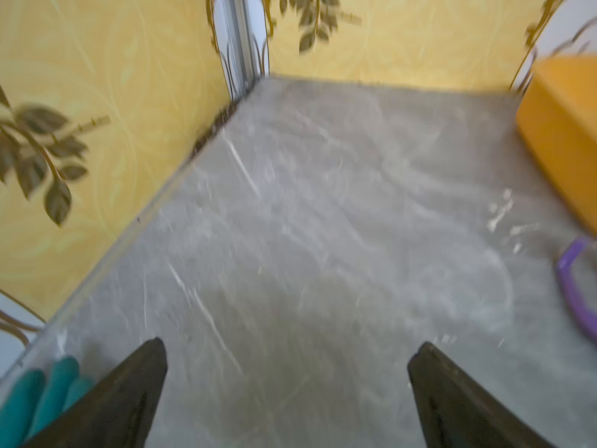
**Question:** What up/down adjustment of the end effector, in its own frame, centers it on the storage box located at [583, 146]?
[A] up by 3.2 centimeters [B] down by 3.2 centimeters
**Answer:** [A]

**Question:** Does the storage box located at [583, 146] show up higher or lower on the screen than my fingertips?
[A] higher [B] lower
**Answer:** [A]

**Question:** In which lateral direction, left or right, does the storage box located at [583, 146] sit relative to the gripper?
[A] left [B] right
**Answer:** [B]

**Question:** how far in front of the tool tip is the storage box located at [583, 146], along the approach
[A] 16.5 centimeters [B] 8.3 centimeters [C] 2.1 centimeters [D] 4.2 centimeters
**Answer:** [A]

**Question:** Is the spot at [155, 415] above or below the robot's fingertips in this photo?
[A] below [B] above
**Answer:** [A]

